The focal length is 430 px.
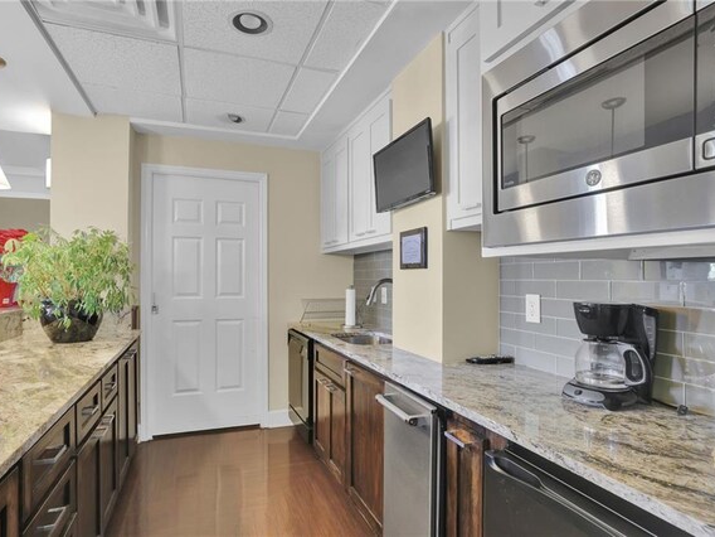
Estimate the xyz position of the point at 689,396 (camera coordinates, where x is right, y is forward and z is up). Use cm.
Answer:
(99, 130, -38)

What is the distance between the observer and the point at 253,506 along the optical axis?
2.43m

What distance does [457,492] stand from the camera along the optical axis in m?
1.42

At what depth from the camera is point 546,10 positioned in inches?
49.9

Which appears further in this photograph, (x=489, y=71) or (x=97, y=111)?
(x=97, y=111)

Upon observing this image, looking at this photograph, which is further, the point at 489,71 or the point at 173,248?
the point at 173,248

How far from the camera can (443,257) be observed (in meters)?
2.04

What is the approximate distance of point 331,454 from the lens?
8.65 ft

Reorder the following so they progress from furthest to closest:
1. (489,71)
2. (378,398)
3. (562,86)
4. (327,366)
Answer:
(327,366) > (378,398) > (489,71) > (562,86)

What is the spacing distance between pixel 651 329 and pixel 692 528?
0.72m

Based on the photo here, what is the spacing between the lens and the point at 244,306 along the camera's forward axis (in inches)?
148

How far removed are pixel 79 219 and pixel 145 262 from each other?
0.58 meters

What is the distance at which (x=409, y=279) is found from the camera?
2340 millimetres

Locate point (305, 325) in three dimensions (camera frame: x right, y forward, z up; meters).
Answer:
(-0.45, 3.66, -0.49)

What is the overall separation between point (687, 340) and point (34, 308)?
291 centimetres

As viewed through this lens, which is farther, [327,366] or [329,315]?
[329,315]

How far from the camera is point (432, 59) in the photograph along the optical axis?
2114mm

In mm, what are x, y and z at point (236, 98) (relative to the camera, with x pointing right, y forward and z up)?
(-831, 2886, 1156)

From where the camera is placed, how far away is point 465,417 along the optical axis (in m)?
1.38

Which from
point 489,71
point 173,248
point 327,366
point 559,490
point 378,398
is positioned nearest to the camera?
point 559,490

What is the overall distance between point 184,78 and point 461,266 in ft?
6.55

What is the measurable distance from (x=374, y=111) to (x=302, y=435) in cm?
250

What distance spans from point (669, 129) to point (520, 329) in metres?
1.19
